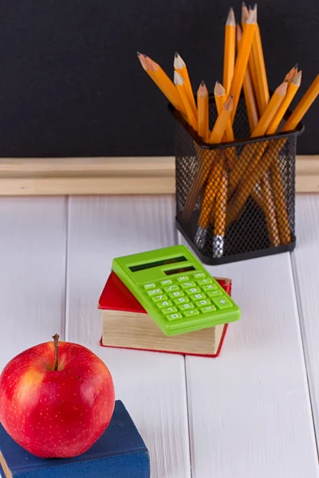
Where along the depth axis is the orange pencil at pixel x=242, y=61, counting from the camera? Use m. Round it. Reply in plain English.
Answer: From where the picture was taken, the orange pencil at pixel x=242, y=61 is about 1.15 m away.
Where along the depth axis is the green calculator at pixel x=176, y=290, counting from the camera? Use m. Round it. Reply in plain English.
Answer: From where the picture was taken, the green calculator at pixel x=176, y=290 is about 1.11 m away.
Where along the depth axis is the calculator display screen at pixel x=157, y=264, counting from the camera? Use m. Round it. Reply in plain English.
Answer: From where the picture was taken, the calculator display screen at pixel x=157, y=264 is about 1.15 m away.
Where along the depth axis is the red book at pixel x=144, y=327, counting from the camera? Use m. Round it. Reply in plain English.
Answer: From where the picture was taken, the red book at pixel x=144, y=327 is about 1.11 m away.
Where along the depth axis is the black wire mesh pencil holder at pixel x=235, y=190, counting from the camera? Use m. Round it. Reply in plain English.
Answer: From where the picture was taken, the black wire mesh pencil holder at pixel x=235, y=190 is about 1.19 m away.
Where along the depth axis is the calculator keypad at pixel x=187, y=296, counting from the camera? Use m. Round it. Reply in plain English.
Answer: From where the picture was taken, the calculator keypad at pixel x=187, y=296 is about 1.10 m away.
